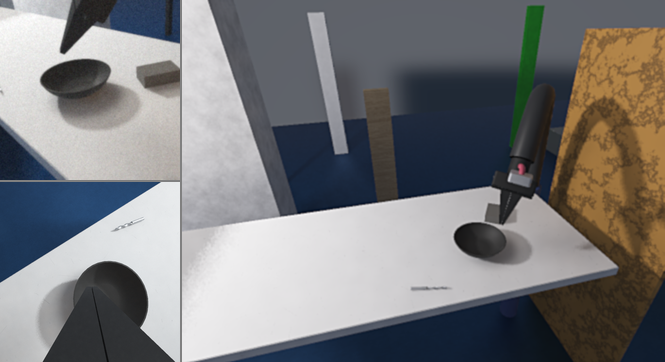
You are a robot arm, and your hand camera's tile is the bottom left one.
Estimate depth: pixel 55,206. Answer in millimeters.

1136

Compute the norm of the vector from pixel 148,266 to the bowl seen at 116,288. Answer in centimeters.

11.3

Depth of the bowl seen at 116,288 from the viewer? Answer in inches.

10.4

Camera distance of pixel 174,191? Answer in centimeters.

37.6

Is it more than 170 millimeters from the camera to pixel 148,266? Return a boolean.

True

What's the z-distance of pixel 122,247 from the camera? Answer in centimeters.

29.5

